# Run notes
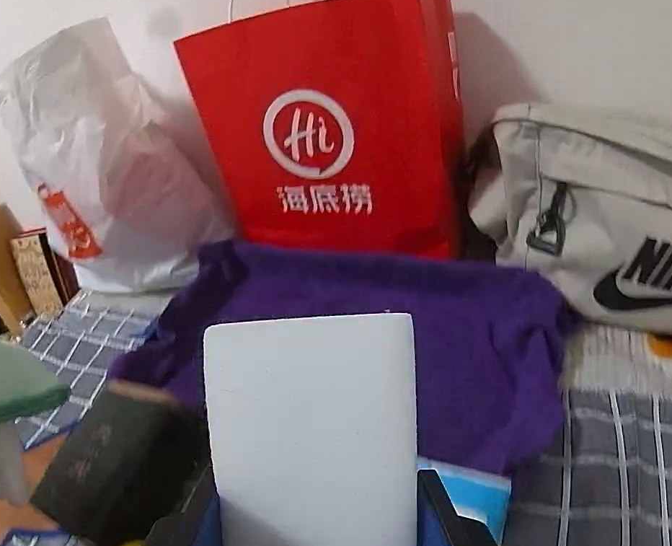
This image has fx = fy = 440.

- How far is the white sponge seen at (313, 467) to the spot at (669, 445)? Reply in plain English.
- approx 11.8 inches
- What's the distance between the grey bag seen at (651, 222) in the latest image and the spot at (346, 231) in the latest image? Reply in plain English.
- Somewhere around 10.9 inches.
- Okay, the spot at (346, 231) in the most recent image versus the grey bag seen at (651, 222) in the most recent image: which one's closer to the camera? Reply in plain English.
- Should be the grey bag seen at (651, 222) in the most recent image.
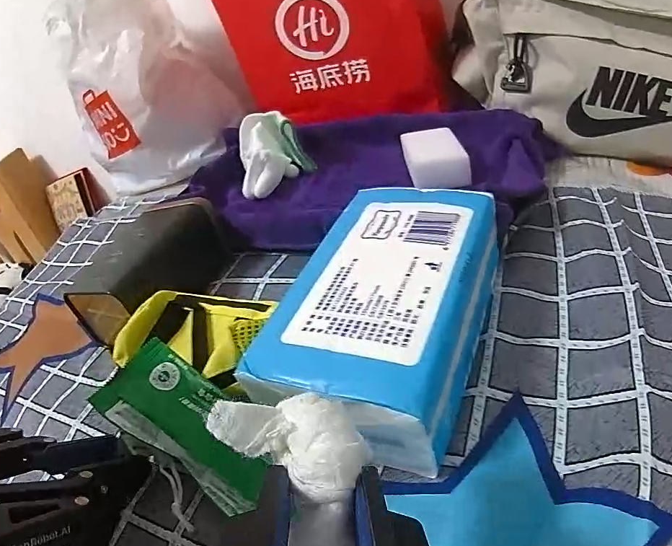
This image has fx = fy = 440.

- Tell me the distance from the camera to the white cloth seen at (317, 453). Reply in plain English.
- 4.4 inches from the camera.
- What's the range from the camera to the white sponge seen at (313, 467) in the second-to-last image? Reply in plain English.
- Looks like 3.6 inches.
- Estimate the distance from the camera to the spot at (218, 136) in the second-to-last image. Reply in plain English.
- Roughly 16.4 inches.
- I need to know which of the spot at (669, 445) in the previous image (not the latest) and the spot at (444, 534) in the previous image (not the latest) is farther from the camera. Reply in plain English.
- The spot at (669, 445) in the previous image (not the latest) lies farther out.
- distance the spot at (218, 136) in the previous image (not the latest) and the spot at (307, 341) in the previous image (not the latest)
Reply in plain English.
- About 14.4 inches apart.
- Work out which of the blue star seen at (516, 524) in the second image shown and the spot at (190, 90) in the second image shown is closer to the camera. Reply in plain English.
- The closer one is the blue star seen at (516, 524) in the second image shown.
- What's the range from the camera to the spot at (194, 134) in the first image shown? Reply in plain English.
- 21.5 inches or so.
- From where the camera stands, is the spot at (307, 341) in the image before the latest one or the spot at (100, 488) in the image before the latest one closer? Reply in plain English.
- The spot at (307, 341) in the image before the latest one.
